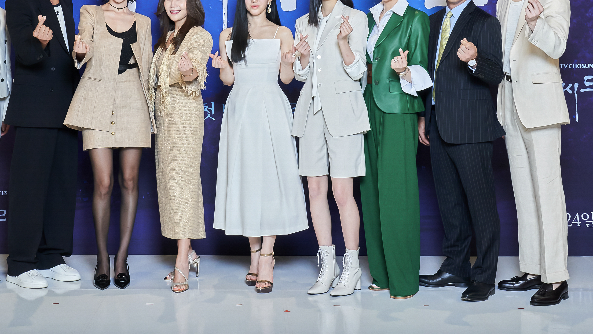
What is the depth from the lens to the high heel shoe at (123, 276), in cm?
505.3
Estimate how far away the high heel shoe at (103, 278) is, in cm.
508.0
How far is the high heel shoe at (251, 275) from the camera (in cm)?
517.0
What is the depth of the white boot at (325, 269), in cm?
496.0
